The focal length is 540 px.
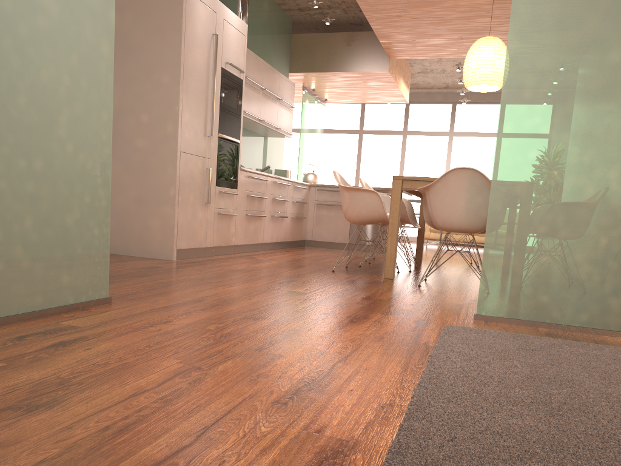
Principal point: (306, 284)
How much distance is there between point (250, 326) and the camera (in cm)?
217

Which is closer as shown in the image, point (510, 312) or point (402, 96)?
point (510, 312)

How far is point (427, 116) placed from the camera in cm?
1196

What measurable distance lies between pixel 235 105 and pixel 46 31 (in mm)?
3425

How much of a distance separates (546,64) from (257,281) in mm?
2062

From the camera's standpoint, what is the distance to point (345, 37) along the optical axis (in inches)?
315

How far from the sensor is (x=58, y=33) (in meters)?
2.00

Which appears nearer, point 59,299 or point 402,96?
point 59,299

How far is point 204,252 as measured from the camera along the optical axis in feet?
16.4

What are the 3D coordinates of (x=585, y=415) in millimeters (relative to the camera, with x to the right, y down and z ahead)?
(693, 324, 1330)

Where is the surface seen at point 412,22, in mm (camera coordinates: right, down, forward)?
(1250, -3102, 6335)

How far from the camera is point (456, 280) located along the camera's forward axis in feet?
15.0

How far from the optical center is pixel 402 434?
1135 mm

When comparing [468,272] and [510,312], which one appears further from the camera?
[468,272]

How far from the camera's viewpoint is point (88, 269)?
2.29m

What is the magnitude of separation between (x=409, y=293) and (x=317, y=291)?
0.64 m

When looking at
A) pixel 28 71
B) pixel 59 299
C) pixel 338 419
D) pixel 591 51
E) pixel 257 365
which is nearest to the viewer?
pixel 338 419

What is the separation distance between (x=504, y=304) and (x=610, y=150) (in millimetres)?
846

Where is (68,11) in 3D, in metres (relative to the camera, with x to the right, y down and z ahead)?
(-0.91, -1.04, 2.03)

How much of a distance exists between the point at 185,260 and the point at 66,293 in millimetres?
2446

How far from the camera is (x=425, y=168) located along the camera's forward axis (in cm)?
1209

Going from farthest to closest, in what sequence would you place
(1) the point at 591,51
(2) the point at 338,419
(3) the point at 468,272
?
(3) the point at 468,272
(1) the point at 591,51
(2) the point at 338,419

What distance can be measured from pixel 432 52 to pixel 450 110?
15.4 ft
